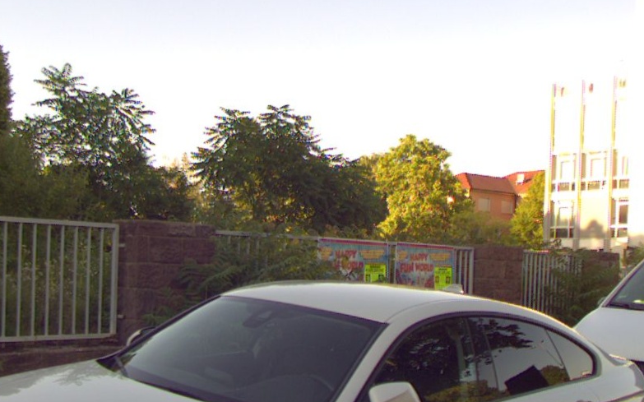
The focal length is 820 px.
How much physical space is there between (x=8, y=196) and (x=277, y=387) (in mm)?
9385

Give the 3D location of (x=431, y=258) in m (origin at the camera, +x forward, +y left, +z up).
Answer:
(11.78, -1.50, -0.79)

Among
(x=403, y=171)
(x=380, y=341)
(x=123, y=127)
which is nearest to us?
(x=380, y=341)

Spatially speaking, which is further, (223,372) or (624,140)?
(624,140)

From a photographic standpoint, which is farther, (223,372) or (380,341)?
(223,372)

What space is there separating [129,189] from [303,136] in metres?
4.98

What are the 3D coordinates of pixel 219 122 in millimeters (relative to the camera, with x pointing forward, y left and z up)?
(22480, 2848, 2042)

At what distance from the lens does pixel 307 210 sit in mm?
22166

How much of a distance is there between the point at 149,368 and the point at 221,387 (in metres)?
0.73

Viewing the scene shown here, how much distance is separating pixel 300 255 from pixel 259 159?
43.7 ft

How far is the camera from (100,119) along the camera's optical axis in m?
22.1

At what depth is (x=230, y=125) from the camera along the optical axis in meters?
21.8

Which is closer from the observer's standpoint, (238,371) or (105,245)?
(238,371)

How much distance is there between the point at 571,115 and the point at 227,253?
65.2 m

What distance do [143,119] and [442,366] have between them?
20849mm

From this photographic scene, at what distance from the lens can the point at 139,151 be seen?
23.1 m

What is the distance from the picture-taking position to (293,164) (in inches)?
875

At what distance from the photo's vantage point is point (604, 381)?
14.4 ft

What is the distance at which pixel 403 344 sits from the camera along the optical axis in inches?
130

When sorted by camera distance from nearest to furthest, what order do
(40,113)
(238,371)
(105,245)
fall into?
(238,371), (105,245), (40,113)

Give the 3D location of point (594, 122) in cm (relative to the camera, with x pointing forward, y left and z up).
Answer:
(6841, -2098, 567)

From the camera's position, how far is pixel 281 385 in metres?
4.57

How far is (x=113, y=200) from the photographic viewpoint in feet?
75.2
